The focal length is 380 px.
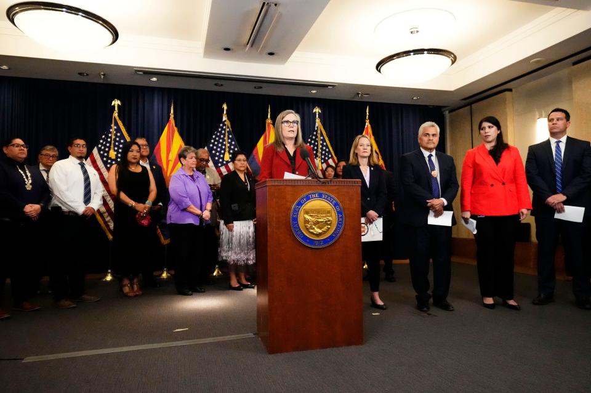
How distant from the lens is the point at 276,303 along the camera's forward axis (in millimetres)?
2145

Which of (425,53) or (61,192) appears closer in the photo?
(61,192)

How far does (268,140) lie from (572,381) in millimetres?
5377

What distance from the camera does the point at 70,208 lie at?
3473 mm

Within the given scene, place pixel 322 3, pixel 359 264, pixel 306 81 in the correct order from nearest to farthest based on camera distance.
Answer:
pixel 359 264
pixel 322 3
pixel 306 81

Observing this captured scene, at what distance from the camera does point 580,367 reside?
1.95 meters

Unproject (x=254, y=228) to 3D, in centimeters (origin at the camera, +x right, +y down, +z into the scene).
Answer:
(-48, 38, 441)

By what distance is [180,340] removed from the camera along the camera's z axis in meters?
2.48

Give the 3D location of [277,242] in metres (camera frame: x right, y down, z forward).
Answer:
(-0.10, 0.26, 2.15)

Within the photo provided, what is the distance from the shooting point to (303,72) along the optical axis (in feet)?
19.7

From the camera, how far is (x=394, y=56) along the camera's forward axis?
501cm

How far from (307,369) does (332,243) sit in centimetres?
70

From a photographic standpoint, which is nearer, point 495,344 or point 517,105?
point 495,344

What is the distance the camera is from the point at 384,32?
516cm

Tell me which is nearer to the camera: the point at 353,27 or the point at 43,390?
the point at 43,390

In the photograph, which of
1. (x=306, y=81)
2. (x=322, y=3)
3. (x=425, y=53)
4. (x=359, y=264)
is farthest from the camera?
(x=306, y=81)

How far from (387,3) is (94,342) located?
4606mm

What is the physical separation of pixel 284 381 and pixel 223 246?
2.64 metres

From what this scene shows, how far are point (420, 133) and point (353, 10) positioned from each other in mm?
2252

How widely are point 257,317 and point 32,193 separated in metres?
2.50

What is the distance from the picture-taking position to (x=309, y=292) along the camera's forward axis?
86.2 inches

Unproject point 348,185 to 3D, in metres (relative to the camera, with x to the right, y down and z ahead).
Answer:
(0.32, -0.07, 2.29)

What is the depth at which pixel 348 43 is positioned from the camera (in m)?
5.68
